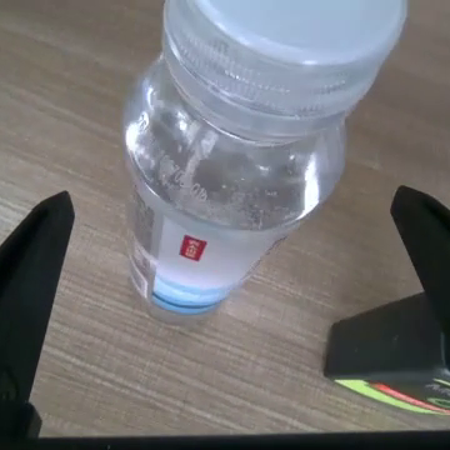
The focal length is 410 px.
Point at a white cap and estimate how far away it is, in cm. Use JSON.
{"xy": [284, 56], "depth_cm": 6.0}
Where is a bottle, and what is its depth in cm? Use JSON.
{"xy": [248, 91], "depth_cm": 6.7}
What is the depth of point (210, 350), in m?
0.240
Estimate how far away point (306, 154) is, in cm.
8.5
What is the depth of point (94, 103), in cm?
28.8
